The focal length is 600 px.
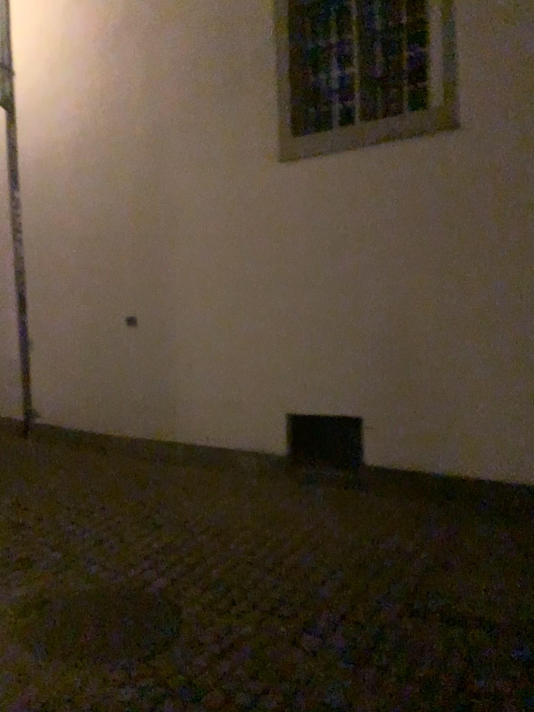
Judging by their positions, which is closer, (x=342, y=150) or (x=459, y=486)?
(x=459, y=486)

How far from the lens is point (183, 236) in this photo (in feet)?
16.2

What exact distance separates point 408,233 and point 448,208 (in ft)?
0.94

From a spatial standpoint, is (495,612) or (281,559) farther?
(281,559)

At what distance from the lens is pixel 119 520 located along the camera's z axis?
404 centimetres

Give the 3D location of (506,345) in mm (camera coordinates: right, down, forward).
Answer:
(1454, -20, 3629)

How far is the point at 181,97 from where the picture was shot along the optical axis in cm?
483

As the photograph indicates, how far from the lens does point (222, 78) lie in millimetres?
4641

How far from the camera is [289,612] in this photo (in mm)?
2871

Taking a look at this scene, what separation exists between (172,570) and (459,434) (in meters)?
1.94

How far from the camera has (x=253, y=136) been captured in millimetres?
4547

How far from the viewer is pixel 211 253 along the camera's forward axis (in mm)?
4797

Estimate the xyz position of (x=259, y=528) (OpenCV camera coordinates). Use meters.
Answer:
(-0.05, 1.14, 3.81)

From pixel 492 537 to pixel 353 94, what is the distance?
10.2 ft

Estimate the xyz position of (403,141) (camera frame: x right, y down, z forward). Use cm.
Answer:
(90, -136, 394)

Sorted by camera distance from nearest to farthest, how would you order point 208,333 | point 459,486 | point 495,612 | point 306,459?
point 495,612 < point 459,486 < point 306,459 < point 208,333

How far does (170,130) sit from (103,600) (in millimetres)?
3585

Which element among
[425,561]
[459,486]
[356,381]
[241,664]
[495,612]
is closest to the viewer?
[241,664]

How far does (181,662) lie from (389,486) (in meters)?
2.07

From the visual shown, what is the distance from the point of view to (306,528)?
377cm

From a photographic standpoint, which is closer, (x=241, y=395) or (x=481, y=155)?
(x=481, y=155)

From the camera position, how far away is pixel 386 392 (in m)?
4.06

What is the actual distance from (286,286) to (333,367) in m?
0.70
